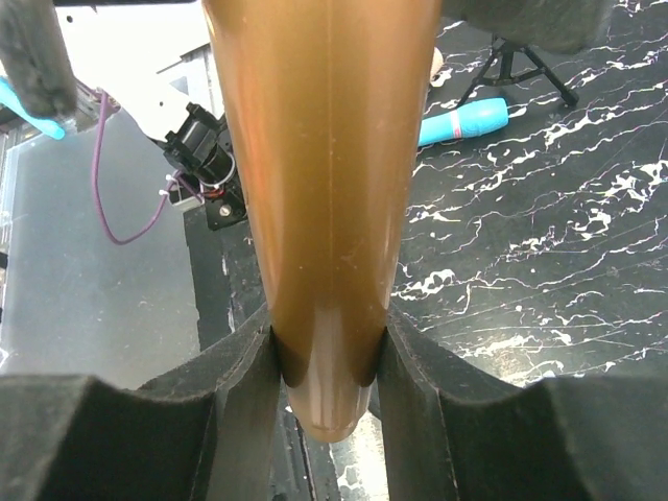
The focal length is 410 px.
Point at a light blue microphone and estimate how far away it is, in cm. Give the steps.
Location: (481, 117)
Opposite edges: (459, 108), (465, 136)
Size in the image = √((465 - 459)² + (136 - 108)²) = 29 px
Actual size ≈ 3.8 cm
Distance = focal length · actual size / size in the image = 410 · 3.8 / 29 = 53.7 cm
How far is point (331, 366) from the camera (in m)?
0.106
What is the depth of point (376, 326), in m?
0.105
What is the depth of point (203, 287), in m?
0.604
